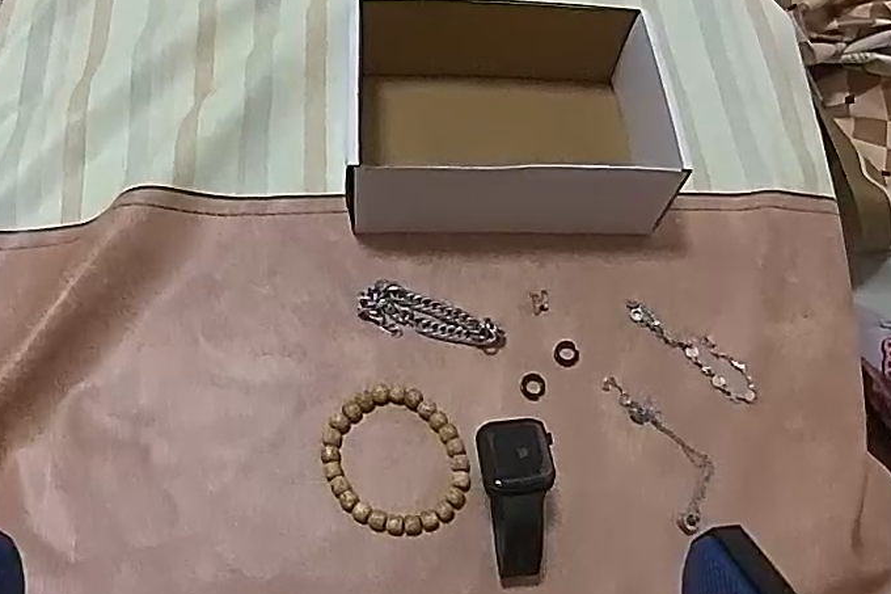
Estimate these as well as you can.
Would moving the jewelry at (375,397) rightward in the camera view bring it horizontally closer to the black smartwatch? yes
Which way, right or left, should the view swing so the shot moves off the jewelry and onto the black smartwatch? right
